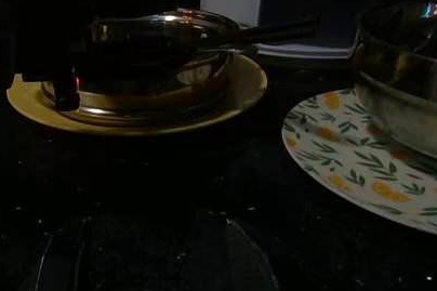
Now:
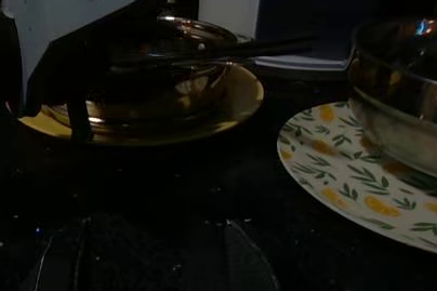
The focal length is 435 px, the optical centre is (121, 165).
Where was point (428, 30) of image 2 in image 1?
[435, 13]
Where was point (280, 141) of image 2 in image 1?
[285, 128]
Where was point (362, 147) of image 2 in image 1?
[369, 134]
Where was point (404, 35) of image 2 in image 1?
[410, 17]
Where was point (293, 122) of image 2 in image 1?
[298, 110]
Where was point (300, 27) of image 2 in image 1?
[303, 15]
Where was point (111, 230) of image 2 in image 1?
[115, 221]
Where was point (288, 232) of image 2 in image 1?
[294, 219]
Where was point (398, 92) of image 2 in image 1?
[405, 77]
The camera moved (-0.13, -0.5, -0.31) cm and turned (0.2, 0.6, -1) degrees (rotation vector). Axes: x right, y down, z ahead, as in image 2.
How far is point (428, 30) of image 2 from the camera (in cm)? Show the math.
In image 1: (435, 13)
Lens distortion: small
Without the rotation = (435, 13) rotated by (-0.2, -0.6, 1) degrees = (430, 21)
Shift in y = 21 - 30 = -9 px, too small to triangulate
Depth ≈ 30.0 cm
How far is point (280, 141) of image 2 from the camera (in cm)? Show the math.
In image 1: (285, 128)
Lens distortion: small
Without the rotation = (285, 128) rotated by (-0.2, -0.6, 1) degrees = (280, 132)
Shift in y = 132 - 141 = -9 px, too small to triangulate
Depth ≈ 30.3 cm
